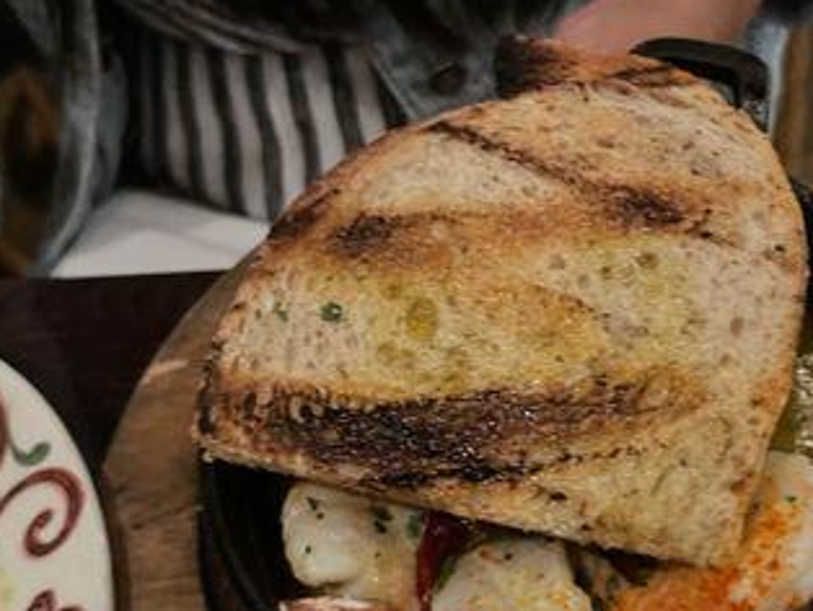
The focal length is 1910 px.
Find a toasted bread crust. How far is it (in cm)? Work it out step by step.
Location: (529, 311)
Opposite edges: (203, 384), (803, 260)
Apparent size = sqrt((803 - 203)^2 + (384 - 260)^2) = 613 px
Physical size: about 14.9 cm
Distance from the camera = focal length * physical size / apparent size = 1910 * 14.9 / 613 = 46.4 cm
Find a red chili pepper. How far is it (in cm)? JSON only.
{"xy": [433, 565], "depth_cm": 46.0}
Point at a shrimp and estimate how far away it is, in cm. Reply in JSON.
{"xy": [746, 588], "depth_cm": 43.7}
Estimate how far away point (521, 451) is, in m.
0.44
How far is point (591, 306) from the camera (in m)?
0.46
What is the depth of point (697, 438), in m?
0.44
